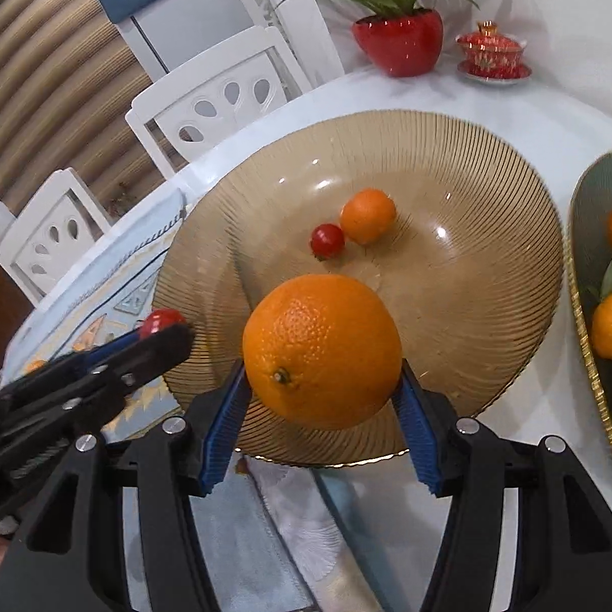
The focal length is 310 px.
[request] Horizontal centring check: should the tan bowl near 466,270 move left or right, with the camera held still?
A: left
B: right
[reply] A: left
[request] Is the big orange near 323,356 positioned nearer to the camera than the tan bowl near 466,270, or farther away from it? Select closer or farther.
A: closer
B: farther
[reply] A: closer
[request] From the camera's view, does the tan bowl near 466,270 sit to the right or to the left of the big orange near 323,356?
A: left
B: right
[reply] B: right
[request] Is the width of the big orange near 323,356 under 0.04 m?
A: Yes
B: No
[reply] B: No
